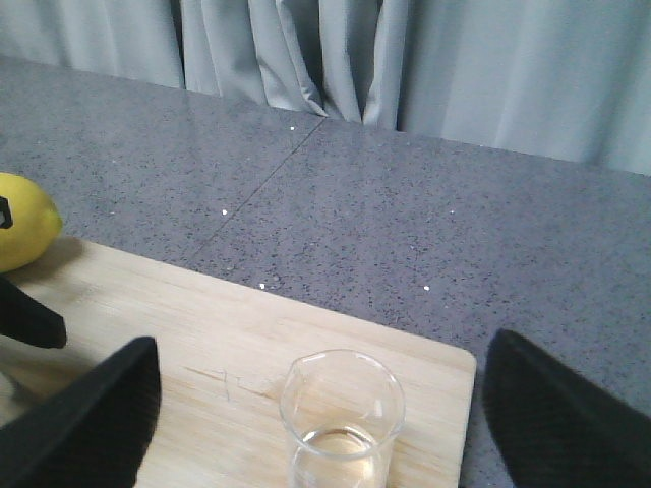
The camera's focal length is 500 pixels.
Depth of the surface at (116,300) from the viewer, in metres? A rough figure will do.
About 0.32 m from the camera.
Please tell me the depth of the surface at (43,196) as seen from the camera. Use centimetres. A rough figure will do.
Roughly 33 cm from the viewpoint.
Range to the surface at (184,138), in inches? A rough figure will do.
21 in, roughly.
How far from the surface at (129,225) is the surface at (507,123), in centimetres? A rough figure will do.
I'd say 39 cm.
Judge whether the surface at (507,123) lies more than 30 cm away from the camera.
Yep.
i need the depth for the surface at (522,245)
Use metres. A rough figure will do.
That's 0.41 m.
